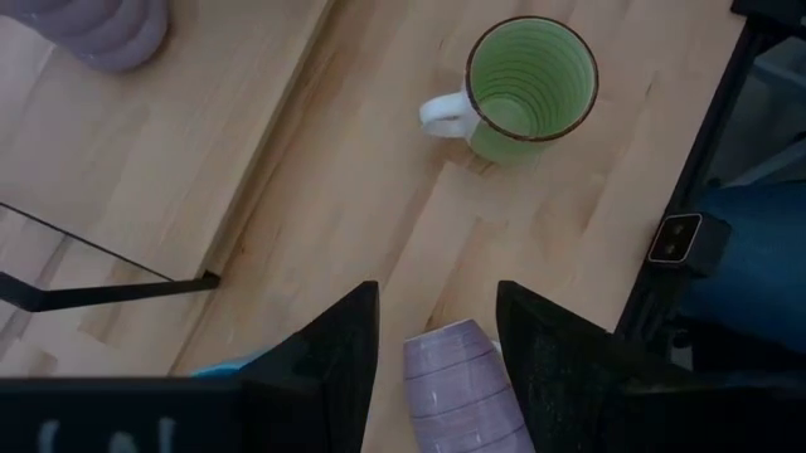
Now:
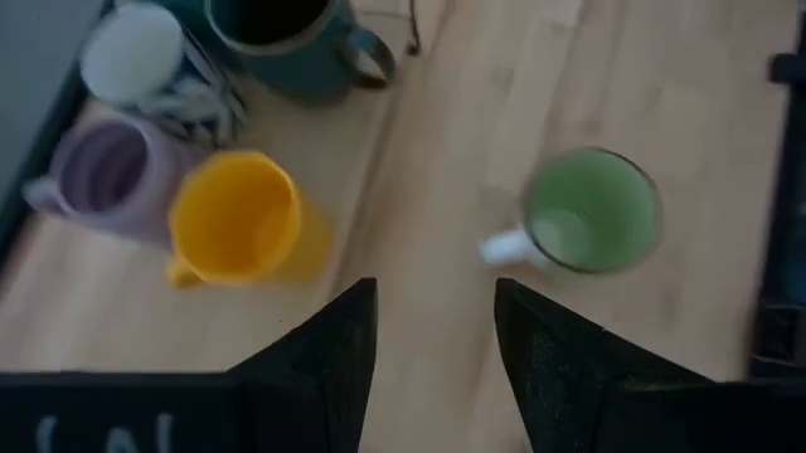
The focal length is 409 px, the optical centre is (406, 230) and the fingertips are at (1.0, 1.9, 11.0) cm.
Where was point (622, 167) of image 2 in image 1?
[566, 36]
